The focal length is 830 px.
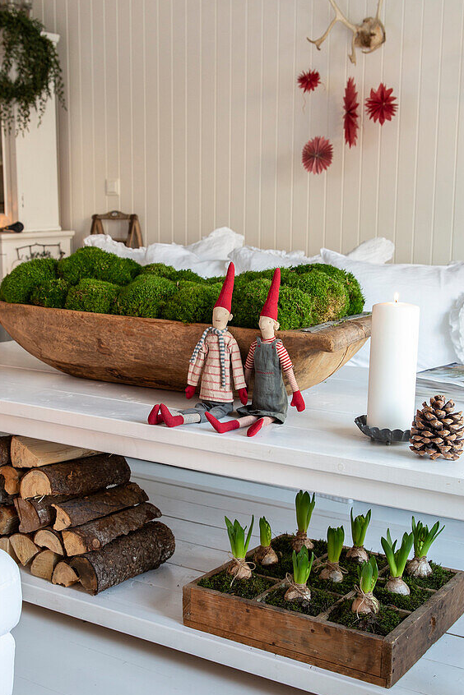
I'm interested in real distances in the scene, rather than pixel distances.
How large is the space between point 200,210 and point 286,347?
259 centimetres

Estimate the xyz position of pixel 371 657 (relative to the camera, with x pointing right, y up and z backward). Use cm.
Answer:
(27, -60, -160)

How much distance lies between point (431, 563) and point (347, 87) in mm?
2350

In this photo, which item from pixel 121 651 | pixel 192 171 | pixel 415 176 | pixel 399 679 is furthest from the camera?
pixel 192 171

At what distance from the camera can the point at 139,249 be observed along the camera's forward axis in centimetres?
372

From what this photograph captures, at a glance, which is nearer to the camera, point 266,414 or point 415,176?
point 266,414

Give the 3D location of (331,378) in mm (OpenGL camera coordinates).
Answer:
(265, -82, -2216)

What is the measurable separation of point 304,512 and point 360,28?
2.39m

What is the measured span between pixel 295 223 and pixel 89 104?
56.7 inches

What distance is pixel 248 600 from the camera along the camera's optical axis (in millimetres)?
1756

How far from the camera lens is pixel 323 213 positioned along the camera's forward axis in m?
3.86

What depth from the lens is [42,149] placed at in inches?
177

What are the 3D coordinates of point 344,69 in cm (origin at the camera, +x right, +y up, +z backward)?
(49, 122, -371)

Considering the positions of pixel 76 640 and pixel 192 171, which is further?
pixel 192 171

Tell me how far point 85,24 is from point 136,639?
3529 millimetres

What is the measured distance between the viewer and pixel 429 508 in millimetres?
1449

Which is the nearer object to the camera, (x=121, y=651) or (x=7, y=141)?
(x=121, y=651)

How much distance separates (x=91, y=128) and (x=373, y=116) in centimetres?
168

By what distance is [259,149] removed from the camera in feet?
13.2

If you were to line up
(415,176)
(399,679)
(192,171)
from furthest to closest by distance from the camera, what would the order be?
(192,171) > (415,176) > (399,679)

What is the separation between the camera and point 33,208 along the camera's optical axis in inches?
177

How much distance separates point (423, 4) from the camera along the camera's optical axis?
137 inches

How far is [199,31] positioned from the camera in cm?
414
